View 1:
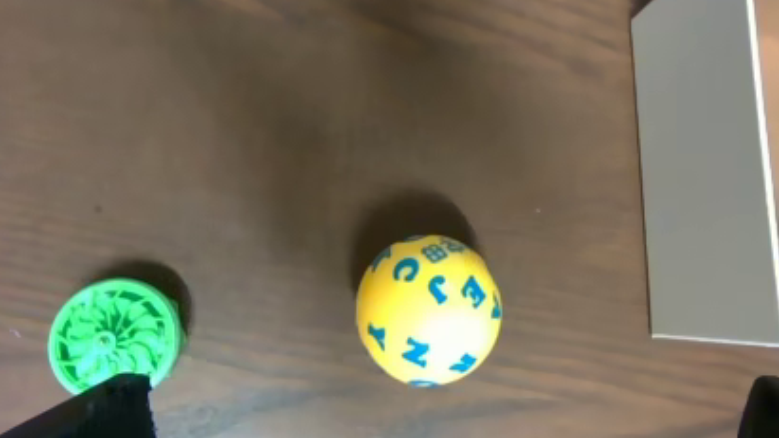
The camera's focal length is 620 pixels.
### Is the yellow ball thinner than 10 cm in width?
Yes.

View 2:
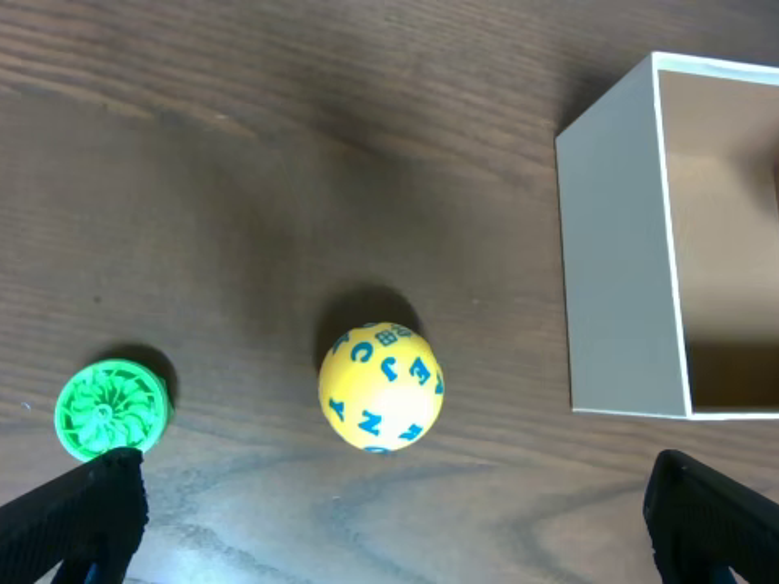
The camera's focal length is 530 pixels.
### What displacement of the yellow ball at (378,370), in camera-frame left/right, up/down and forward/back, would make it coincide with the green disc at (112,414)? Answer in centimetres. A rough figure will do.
13 cm left, 2 cm down, 0 cm forward.

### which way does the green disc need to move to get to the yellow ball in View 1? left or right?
Right.

